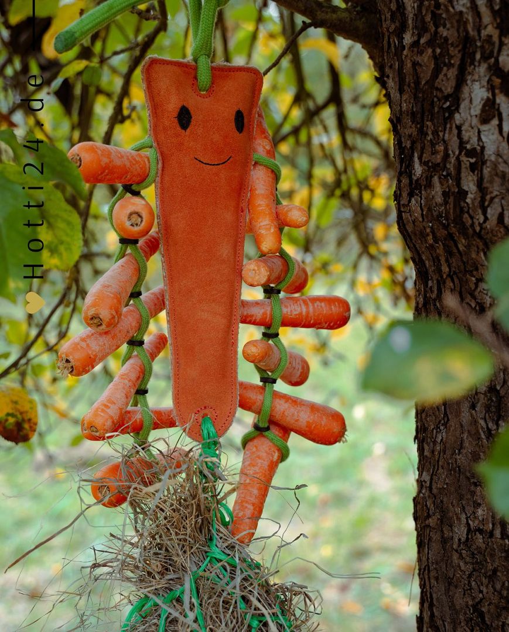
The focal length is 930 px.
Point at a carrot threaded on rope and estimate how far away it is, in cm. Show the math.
Position in the image: (263, 193)
Opposite edges: (259, 107), (265, 254)
Span in the image = √((265 - 259)² + (254 - 107)²) = 147 px
Real span ≈ 15.9 cm
Depth = focal length · real span / span in the image = 930 · 15.9 / 147 = 100.6 cm
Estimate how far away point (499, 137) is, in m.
0.850
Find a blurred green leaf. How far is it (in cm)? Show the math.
Position in the image: (427, 361)
Opposite edges: (366, 366), (492, 360)
Span in the image = √((492 - 366)² + (366 - 360)²) = 126 px
Real span ≈ 9.0 cm
Depth = focal length · real span / span in the image = 930 · 9.0 / 126 = 66.4 cm
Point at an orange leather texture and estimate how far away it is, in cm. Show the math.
Position in the image: (201, 227)
Opposite edges: (192, 63), (198, 439)
Span in the image = √((198 - 192)² + (439 - 63)²) = 376 px
Real span ≈ 40.4 cm
Depth = focal length · real span / span in the image = 930 · 40.4 / 376 = 99.9 cm
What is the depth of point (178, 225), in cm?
99.2
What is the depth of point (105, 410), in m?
0.945
